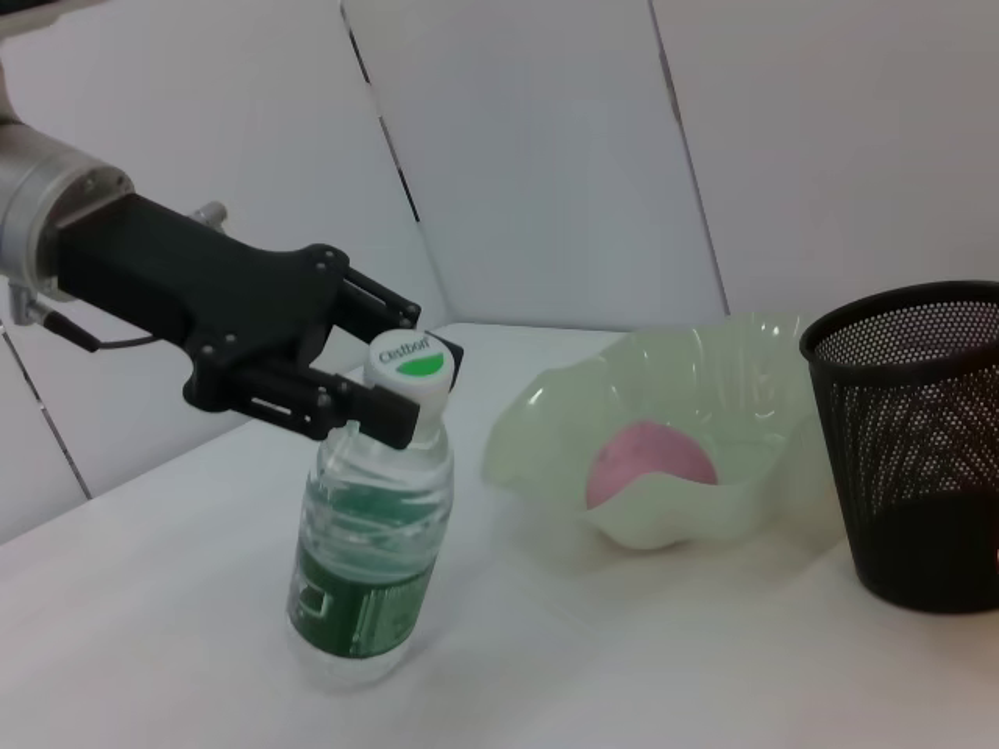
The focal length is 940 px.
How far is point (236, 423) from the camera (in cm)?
95.0
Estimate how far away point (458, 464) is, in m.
0.654
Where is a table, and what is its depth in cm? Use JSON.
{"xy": [626, 656], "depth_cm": 39.4}
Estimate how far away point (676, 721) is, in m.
0.348
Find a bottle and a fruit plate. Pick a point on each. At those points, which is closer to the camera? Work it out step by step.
Bottle: pixel (372, 562), depth: about 37.3 cm
Fruit plate: pixel (548, 431), depth: about 55.0 cm
Comparison: 37.3 < 55.0
Answer: bottle
